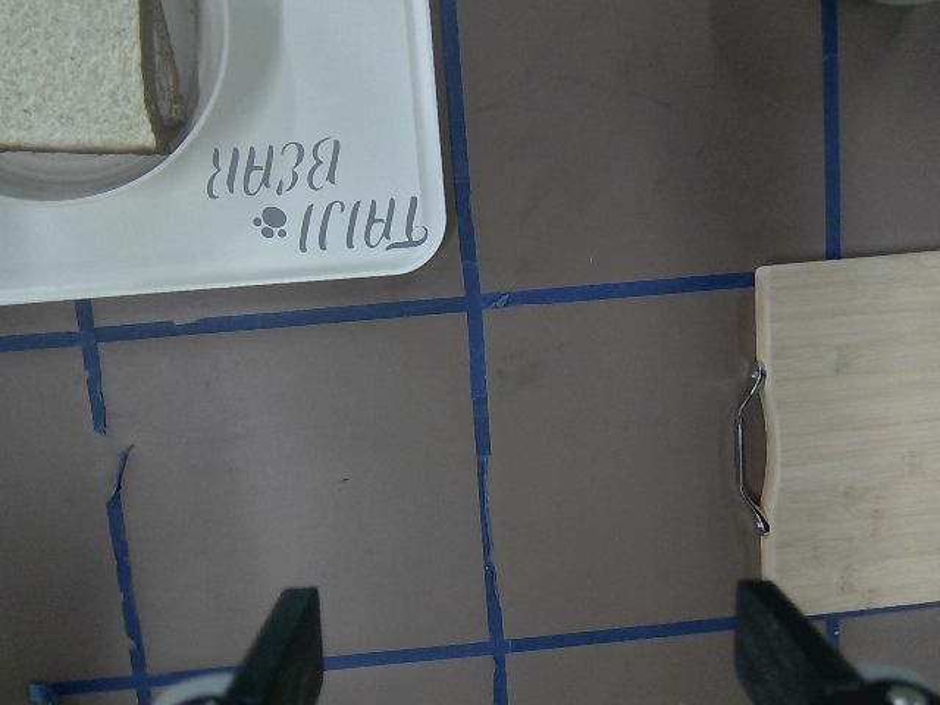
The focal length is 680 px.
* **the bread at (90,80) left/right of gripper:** left
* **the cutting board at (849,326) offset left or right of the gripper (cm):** 22.9 right
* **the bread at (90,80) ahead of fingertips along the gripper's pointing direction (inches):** 9.2
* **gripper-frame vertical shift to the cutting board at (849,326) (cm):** 4.3 up
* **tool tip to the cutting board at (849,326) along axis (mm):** 285
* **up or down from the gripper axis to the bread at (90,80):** up
